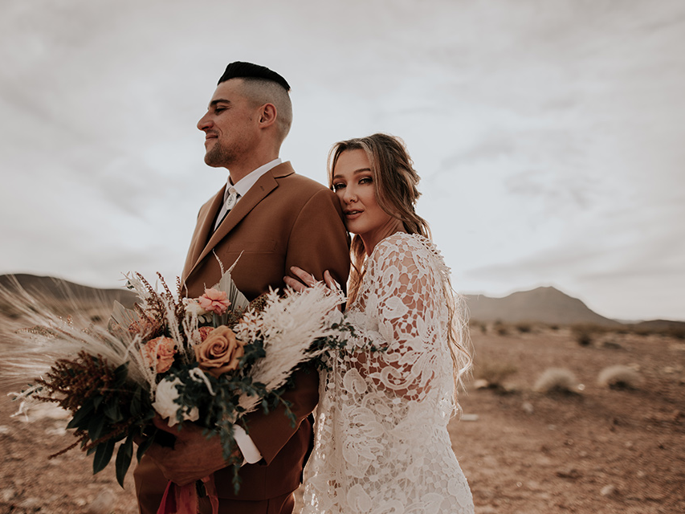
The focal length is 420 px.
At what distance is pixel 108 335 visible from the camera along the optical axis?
1566 mm

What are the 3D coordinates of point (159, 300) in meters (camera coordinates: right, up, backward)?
(-0.74, -0.18, -1.69)

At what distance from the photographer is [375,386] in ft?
6.68

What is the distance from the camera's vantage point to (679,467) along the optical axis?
557cm

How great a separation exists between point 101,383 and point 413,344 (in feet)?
4.25

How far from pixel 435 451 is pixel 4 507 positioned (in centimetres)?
400

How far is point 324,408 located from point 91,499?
348cm

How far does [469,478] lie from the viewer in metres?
5.29

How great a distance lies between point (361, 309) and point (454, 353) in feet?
2.83

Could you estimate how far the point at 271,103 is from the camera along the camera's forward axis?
2.68 metres

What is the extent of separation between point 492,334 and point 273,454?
19.6 metres

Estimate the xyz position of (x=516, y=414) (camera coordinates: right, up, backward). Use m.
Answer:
(3.34, -3.00, -7.96)

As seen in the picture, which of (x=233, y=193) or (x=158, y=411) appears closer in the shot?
(x=158, y=411)

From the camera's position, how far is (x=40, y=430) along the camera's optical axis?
18.2 feet

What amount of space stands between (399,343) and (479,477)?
14.3 feet

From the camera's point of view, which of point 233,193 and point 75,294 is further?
point 233,193

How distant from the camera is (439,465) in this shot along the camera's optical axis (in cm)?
212

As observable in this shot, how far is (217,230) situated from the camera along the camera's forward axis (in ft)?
7.68

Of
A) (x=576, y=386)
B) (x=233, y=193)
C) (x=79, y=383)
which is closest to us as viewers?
(x=79, y=383)

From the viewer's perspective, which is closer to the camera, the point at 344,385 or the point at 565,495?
the point at 344,385

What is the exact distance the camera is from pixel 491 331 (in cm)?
2098

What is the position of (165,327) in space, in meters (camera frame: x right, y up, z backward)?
(-0.73, -0.29, -1.72)

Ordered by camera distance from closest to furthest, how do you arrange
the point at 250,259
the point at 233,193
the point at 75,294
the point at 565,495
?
1. the point at 75,294
2. the point at 250,259
3. the point at 233,193
4. the point at 565,495
